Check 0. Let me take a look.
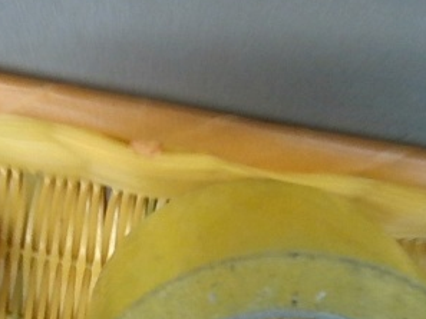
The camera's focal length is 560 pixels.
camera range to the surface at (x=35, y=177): 20.9cm.
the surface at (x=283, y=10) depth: 20.9cm.
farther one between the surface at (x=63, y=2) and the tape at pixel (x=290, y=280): The surface at (x=63, y=2).
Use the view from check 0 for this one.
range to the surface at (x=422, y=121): 21.9cm.
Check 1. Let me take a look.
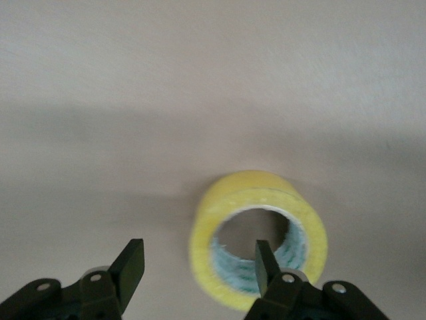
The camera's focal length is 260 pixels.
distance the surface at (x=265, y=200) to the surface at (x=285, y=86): 9.9cm.
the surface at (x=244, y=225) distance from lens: 24.3cm.
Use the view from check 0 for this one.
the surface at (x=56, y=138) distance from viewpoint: 16.5cm.
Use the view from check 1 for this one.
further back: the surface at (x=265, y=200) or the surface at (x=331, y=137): The surface at (x=331, y=137).
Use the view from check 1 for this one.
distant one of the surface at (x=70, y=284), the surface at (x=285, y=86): The surface at (x=70, y=284).
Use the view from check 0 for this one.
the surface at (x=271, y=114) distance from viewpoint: 21.5cm.
